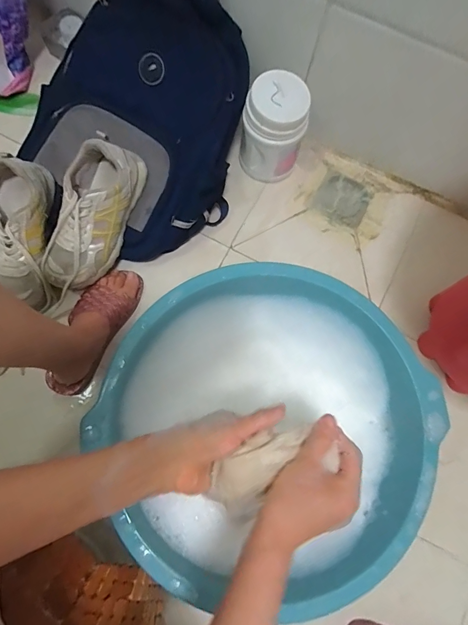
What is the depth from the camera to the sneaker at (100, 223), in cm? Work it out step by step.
Opposite edges: (116, 145), (64, 289)
True size across the line of sight ~ 25.2 cm
Size in pixels = sqrt((116 - 64)**2 + (289 - 145)**2) = 153 px
Focal length ~ 360 px
Distance from the camera = focal length * true size / size in pixels = 360 * 25.2 / 153 = 59.3 cm
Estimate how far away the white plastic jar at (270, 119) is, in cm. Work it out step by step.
Opposite edges: (288, 71), (256, 180)
True size across the line of sight ~ 20.3 cm
Size in pixels = sqrt((288 - 256)**2 + (180 - 71)**2) = 114 px
Distance from the camera = focal length * true size / size in pixels = 360 * 20.3 / 114 = 64.1 cm
